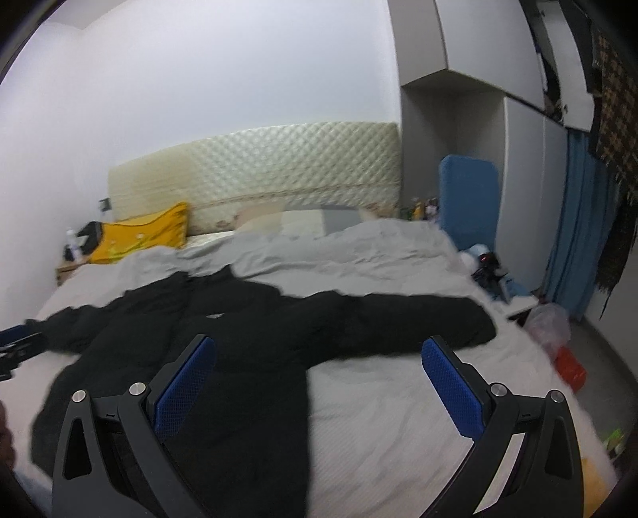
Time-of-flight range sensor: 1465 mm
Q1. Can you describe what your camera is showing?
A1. A black long-sleeved jacket is spread out on a bed with pale bedding and a cream quilted headboard, with a yellow item to the left, and cabinets and hanging clothes to the right.

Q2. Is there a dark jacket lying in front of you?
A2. Yes, on the bed.

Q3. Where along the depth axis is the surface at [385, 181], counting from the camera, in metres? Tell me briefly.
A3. The surface at [385, 181] sits 1.244 metres from the camera.

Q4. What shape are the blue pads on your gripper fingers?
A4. The blue pads look roughly rectangular.

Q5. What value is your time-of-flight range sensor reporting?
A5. 1465 mm

